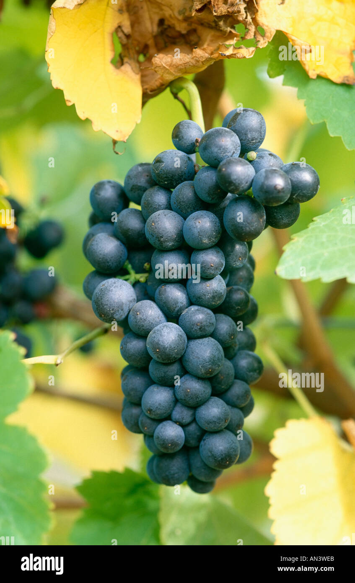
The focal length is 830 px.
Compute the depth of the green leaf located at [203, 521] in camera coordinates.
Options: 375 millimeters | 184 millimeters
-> 375 millimeters
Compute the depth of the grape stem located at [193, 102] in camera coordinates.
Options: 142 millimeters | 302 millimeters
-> 302 millimeters
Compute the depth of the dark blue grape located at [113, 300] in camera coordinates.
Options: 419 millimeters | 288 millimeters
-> 288 millimeters
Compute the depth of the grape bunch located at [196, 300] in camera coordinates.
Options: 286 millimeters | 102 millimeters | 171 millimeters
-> 286 millimeters
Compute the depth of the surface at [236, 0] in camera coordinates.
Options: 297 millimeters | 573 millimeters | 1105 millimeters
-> 297 millimeters
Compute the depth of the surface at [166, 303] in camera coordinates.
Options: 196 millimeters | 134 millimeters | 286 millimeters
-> 286 millimeters
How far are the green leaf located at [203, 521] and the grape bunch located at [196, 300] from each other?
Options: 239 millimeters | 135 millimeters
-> 135 millimeters
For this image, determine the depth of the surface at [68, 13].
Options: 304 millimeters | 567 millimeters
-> 304 millimeters
